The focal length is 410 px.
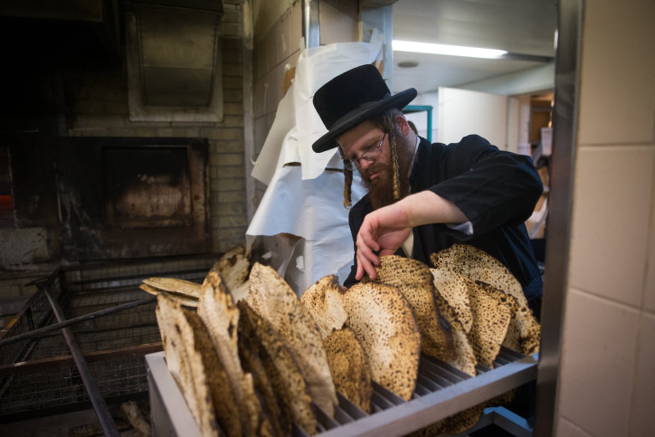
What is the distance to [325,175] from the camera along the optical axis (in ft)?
6.93

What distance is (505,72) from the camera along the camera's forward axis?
5.44m

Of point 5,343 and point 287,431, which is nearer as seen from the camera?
point 287,431

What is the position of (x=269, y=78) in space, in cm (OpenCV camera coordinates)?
(-43, -102, 300)

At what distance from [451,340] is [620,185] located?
34 cm

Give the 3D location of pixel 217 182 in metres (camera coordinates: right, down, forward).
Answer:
(-0.94, -0.31, 3.51)

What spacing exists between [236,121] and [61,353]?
210 centimetres

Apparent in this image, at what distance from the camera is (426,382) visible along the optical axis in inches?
26.4

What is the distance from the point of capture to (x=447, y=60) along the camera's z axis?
179 inches

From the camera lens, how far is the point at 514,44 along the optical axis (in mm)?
3869

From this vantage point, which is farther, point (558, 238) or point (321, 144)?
point (321, 144)

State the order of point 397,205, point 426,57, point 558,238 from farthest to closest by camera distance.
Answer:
point 426,57
point 397,205
point 558,238

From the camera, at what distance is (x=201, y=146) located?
3.34 metres

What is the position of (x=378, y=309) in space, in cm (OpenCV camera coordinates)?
(9, 17, 75)

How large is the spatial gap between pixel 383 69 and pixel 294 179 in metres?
0.74

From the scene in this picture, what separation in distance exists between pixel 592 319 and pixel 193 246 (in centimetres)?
314

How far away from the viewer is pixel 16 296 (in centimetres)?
311

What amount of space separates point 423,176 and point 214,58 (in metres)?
2.17

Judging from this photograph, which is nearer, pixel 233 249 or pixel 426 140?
pixel 426 140

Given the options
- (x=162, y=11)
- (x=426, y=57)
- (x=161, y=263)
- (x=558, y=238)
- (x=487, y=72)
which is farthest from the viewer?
(x=487, y=72)

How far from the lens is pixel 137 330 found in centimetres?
277

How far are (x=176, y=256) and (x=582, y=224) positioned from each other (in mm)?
3206

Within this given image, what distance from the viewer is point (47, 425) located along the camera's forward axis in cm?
213
